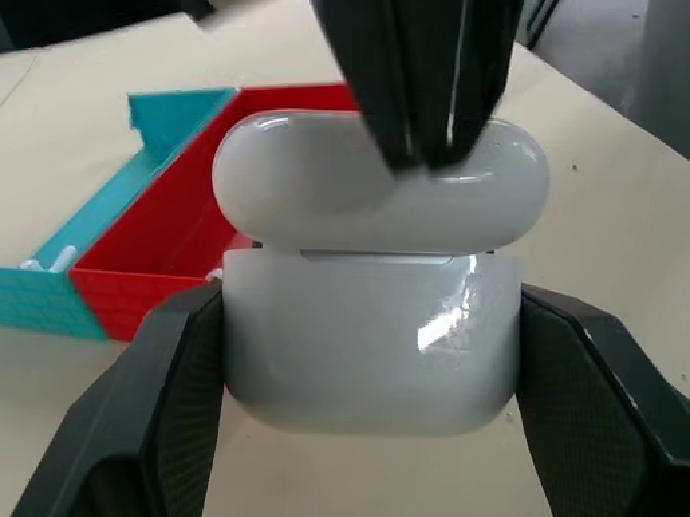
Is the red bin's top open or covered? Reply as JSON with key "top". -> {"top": "open"}
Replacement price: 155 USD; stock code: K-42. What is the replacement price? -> 155 USD
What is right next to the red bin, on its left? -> A teal bin
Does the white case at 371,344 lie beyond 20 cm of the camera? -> no
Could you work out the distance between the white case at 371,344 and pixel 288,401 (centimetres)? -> around 1.6 cm
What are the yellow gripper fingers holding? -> The gripper fingers are black, not yellow, and they are holding a glossy white case.
